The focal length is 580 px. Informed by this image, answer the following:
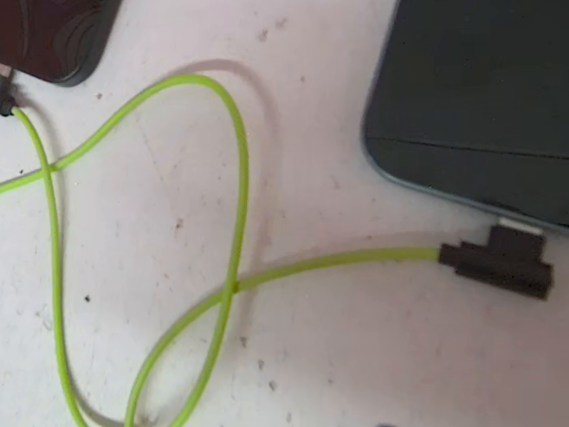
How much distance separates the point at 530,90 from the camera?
0.14 meters

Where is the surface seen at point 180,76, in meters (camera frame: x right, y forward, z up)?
(-0.031, 0.169, 0.038)

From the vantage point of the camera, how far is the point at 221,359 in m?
0.16

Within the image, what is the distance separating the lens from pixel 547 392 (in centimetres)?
14.4

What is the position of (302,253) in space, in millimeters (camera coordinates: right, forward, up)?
(3, 158, -9)

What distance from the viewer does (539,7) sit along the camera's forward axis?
14.1cm

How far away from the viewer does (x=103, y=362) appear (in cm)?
16.9

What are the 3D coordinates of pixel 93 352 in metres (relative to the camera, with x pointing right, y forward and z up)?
(-0.057, 0.170, -0.039)

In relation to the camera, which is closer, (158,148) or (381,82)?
(381,82)

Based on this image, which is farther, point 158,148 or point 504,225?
point 158,148

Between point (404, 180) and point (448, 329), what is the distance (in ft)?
0.11

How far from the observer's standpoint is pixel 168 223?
0.548 feet

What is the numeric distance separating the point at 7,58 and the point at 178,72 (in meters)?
0.06

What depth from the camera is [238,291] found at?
161 mm

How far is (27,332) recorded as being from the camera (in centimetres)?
17.6

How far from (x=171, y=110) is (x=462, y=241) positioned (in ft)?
0.27

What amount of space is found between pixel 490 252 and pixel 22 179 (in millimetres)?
134

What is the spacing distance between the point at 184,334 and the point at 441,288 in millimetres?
65

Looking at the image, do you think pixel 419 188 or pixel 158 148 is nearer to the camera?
pixel 419 188

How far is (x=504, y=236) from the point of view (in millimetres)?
143

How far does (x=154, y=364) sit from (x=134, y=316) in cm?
1.4
